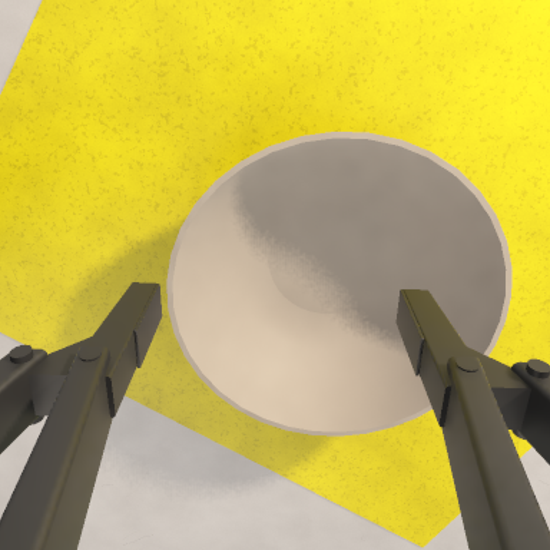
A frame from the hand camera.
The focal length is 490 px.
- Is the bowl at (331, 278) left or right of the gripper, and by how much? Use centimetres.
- right 3.1 cm
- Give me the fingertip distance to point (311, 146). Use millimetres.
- 114 mm
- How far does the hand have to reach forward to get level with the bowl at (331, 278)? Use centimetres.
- 14.6 cm
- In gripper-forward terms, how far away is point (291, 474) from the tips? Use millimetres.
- 146 mm
